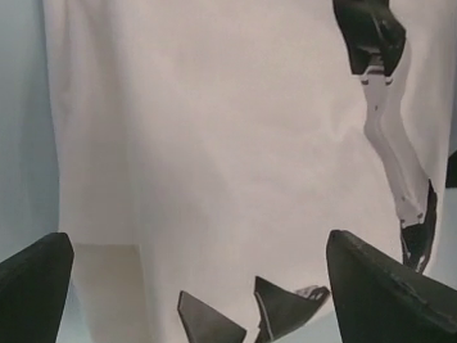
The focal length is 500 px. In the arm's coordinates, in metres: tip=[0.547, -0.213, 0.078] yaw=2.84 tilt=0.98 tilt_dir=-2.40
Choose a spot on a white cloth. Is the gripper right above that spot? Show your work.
White cloth: pixel (215, 149)
Spot straight below the gripper: (119, 216)
Offset right in the image ≈ 0.037 m
Offset up in the image ≈ 0.025 m
Image right, in the arm's axes = (cos(yaw), sin(yaw)) = (cos(2.84), sin(2.84)) = (-0.955, 0.297)
Image up, in the arm's axes = (-sin(yaw), cos(yaw)) = (-0.297, -0.955)
Move = offset right × image right + offset up × image up = 0.037 × (-0.955, 0.297) + 0.025 × (-0.297, -0.955) = (-0.043, -0.013) m
Goal = tip + move = (0.547, -0.213) + (-0.043, -0.013) = (0.504, -0.226) m
Distance to move = √((-0.043)² + (-0.013)²) = 0.045 m
Lined up (within 0.02 m)? 0.045 ≥ 0.02, so no
